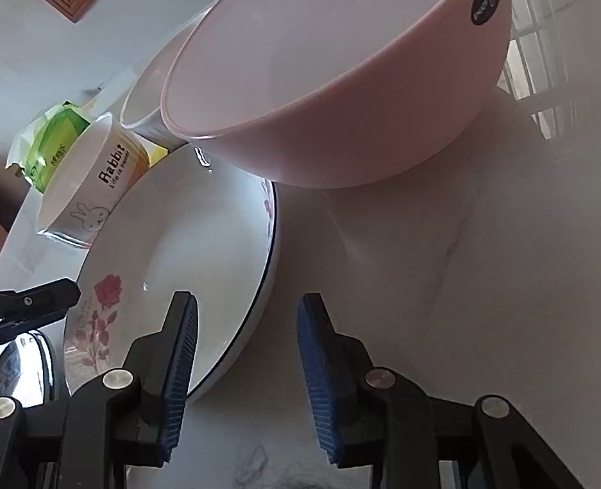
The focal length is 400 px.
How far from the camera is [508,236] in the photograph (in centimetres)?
12.8

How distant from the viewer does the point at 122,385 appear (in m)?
0.075

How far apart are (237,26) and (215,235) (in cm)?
11.5

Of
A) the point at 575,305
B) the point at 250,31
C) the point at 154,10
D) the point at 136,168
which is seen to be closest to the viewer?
the point at 575,305

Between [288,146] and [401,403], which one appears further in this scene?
[288,146]

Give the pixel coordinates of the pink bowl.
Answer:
(341,43)

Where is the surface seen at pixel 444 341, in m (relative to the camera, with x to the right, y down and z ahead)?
(0.050, 0.033, 0.127)

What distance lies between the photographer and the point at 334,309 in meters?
0.159

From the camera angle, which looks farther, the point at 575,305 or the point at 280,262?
the point at 280,262

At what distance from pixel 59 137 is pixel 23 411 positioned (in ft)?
1.697

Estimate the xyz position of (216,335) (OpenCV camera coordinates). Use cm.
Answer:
(-3.9, 4.4, 18.1)

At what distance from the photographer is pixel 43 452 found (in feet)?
0.198

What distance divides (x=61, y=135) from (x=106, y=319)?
364 mm

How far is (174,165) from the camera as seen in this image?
0.237 metres

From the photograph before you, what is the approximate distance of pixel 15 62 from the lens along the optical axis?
113.9 cm

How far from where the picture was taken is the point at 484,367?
0.114 m

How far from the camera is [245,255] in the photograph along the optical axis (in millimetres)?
194

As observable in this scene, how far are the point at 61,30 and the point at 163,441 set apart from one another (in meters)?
1.467
